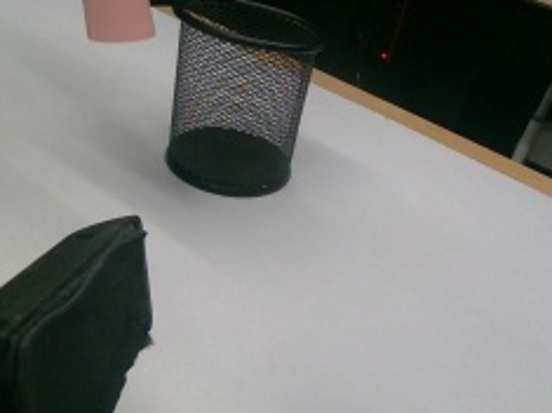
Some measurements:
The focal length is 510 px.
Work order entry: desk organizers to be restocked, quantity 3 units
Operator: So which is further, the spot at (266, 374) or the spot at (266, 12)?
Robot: Probably the spot at (266, 12).
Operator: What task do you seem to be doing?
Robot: I seem to be handling objects on a tabletop, perhaps moving something to or from the mesh holder.
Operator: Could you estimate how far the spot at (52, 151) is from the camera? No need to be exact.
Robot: About 13 inches from the camera.
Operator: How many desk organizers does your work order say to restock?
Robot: The work order says to restock 3 units.
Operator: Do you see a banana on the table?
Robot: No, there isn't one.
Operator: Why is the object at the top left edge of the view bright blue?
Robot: It isn't blue; it's pink.
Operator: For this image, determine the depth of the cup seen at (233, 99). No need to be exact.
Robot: It's 11 inches away.
